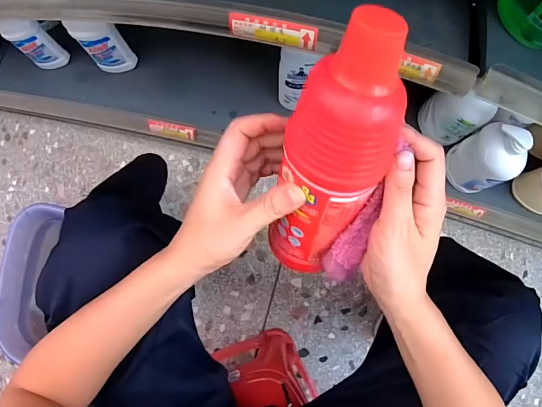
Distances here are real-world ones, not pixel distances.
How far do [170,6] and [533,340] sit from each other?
54.5 centimetres

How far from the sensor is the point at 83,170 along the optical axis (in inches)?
34.12

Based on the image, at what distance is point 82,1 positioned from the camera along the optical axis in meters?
0.430

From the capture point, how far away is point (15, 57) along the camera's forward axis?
76.6cm

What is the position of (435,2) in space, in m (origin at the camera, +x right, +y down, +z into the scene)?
(0.196, -0.243, 0.413)

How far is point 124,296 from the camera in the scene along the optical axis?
1.032 ft

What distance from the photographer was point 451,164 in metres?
0.700

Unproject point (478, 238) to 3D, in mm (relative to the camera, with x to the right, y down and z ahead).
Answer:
(480, 74, 848)

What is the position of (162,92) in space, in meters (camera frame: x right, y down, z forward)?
(-0.209, -0.217, 0.746)

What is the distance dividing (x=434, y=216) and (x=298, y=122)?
117 millimetres

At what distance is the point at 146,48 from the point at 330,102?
66.2cm

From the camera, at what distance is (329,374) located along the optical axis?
0.807 meters

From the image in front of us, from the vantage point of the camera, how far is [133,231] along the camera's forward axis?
1.198 feet

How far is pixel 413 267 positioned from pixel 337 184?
8.3 cm

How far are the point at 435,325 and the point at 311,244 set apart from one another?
12.1 centimetres

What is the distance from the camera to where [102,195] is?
40.9 cm

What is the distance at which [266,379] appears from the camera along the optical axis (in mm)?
624

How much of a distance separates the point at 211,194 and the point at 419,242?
0.503ft
